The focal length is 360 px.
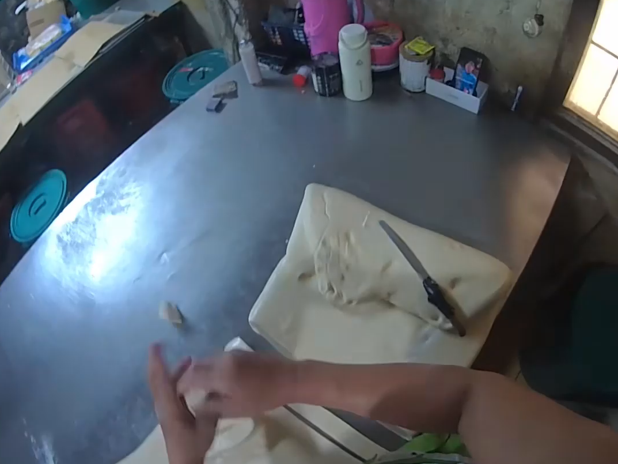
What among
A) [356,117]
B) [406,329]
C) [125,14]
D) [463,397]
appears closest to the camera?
[463,397]

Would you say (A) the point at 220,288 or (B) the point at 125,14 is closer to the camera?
(A) the point at 220,288

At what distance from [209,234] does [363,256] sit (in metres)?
0.39

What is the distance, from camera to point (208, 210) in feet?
2.98

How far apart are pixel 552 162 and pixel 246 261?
91.8 centimetres

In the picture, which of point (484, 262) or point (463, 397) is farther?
point (484, 262)

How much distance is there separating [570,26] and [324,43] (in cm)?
74.5

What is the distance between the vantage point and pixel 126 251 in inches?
34.26

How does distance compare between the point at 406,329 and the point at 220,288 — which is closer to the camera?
the point at 406,329

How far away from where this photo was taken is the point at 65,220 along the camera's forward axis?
0.96 m

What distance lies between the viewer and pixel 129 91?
6.461 feet

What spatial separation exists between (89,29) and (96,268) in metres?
1.91

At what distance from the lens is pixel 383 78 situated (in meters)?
1.03

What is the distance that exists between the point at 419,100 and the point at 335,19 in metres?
0.37

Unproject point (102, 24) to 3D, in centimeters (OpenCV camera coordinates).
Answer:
(-132.6, -132.1, 169.8)

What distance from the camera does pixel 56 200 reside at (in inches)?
56.51

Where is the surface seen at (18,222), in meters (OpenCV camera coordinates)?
(-1.560, -0.033, 1.427)

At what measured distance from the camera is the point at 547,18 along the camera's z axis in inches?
23.42

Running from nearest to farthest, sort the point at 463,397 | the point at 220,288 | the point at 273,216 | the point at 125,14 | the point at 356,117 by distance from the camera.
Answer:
the point at 463,397 < the point at 220,288 < the point at 273,216 < the point at 356,117 < the point at 125,14

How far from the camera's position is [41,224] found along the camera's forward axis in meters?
1.38

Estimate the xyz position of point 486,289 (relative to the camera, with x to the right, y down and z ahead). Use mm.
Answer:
(346, 115, 627)

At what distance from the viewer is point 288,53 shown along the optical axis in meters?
1.17

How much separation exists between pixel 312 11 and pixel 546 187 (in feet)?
2.84
